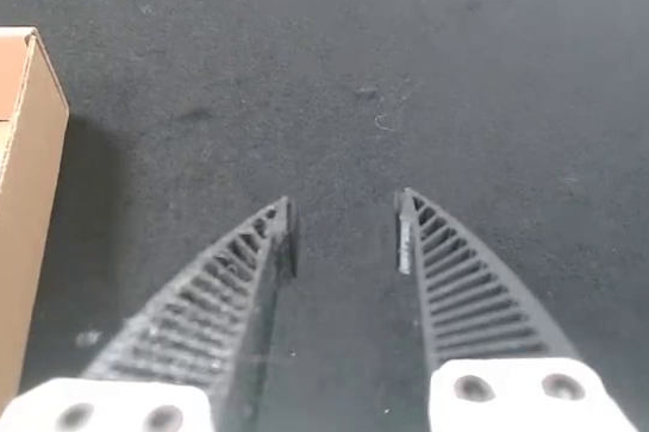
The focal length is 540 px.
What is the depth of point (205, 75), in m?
0.278
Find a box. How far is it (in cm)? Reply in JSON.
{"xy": [4, 186], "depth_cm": 17.3}
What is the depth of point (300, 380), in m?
0.191
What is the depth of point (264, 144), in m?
0.254
